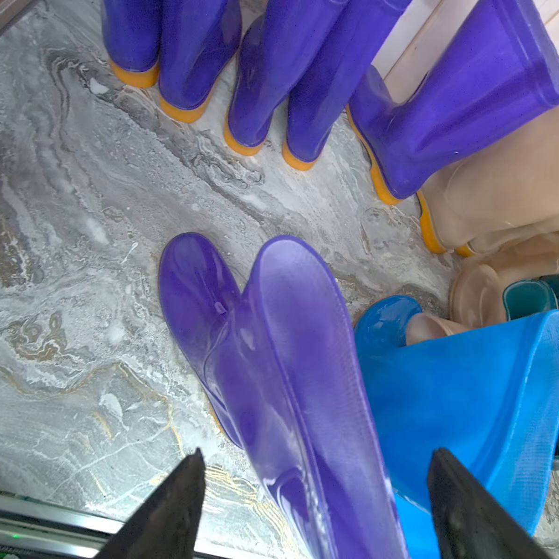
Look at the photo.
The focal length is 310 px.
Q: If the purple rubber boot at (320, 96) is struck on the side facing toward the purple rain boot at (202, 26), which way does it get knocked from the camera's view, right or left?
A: Right.
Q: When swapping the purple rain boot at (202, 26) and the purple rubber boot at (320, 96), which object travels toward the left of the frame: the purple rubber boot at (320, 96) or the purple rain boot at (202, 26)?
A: The purple rubber boot.
